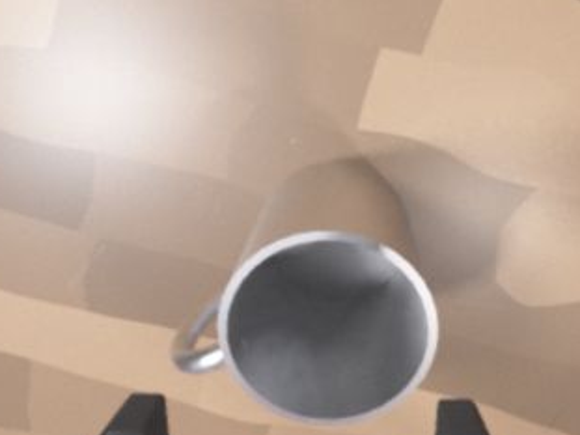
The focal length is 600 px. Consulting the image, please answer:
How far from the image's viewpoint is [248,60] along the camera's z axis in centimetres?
27.8

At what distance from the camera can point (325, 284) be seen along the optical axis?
30.4cm

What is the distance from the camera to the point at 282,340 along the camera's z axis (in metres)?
0.26

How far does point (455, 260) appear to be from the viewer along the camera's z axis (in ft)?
0.97

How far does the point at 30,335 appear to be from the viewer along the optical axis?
33.5 centimetres

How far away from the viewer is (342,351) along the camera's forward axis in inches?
10.14
